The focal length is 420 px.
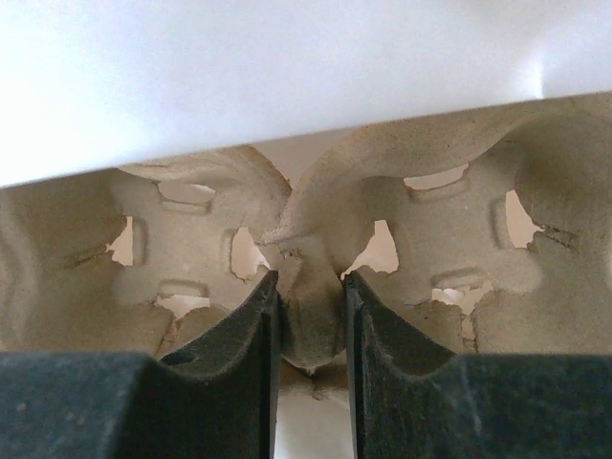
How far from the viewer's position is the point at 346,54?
0.106 metres

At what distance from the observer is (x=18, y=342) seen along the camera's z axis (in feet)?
0.463

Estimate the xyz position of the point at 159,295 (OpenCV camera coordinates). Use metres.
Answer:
(-0.061, 0.028, 0.174)

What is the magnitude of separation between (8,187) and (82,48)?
0.052m

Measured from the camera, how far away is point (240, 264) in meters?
0.170

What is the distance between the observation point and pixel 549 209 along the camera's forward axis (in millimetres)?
141

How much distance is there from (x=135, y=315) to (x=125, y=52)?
4.10 inches

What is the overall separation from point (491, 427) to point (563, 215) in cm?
12.9

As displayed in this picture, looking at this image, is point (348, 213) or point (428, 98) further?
point (348, 213)

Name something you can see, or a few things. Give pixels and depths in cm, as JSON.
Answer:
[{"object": "pulp cup carrier", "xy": [497, 219], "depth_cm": 15.3}]

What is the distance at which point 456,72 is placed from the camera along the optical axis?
10.3 centimetres

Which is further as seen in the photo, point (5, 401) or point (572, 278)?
point (572, 278)

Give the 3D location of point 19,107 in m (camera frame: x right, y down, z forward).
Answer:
(-0.078, -0.033, 0.115)

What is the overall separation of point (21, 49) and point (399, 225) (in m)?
0.126

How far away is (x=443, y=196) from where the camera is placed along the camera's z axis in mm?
151

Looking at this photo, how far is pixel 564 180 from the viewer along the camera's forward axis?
13.0 cm

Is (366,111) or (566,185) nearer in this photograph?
(366,111)

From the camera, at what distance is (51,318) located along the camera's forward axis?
0.148 metres
